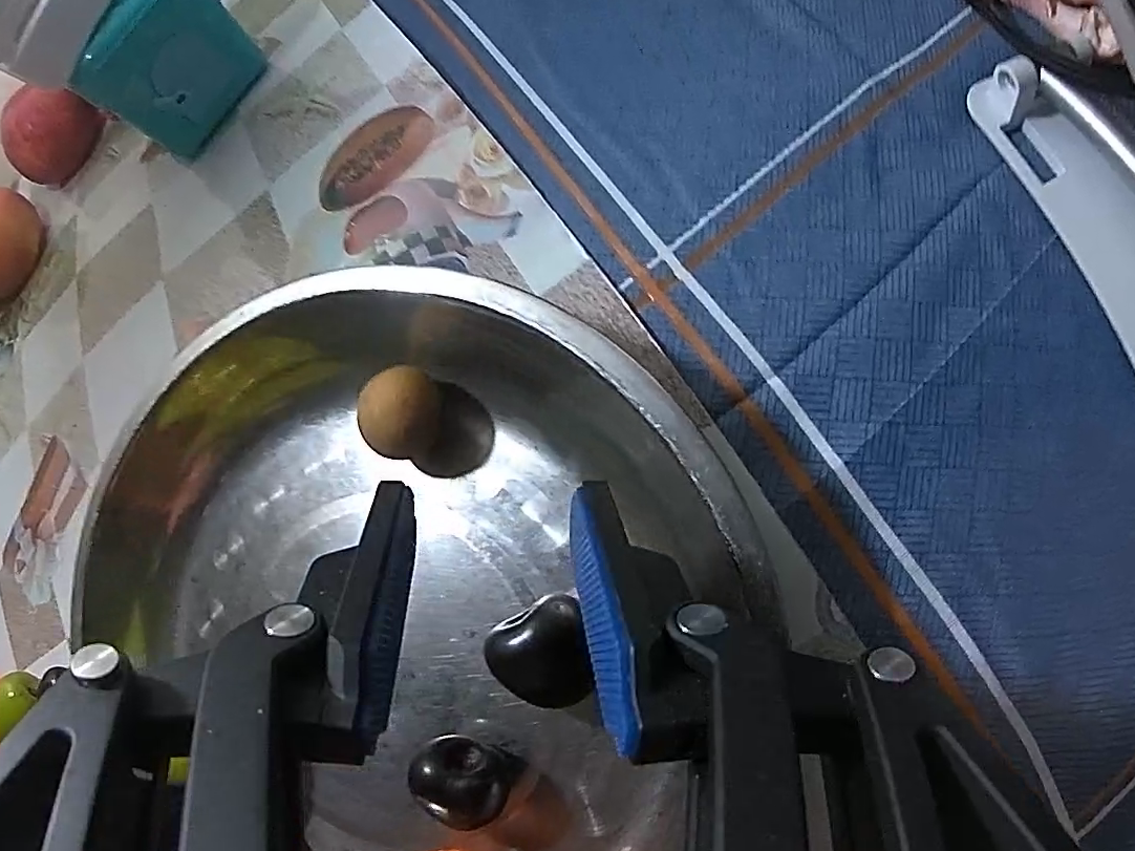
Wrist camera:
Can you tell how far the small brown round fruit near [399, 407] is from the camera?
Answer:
17.5 centimeters
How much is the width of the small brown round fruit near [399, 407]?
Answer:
2.4 centimeters
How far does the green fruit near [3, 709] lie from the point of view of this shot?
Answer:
19.1 centimeters
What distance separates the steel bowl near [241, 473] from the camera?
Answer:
21.5 centimeters
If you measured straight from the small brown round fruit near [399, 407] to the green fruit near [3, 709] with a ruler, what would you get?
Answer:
24.5 centimeters
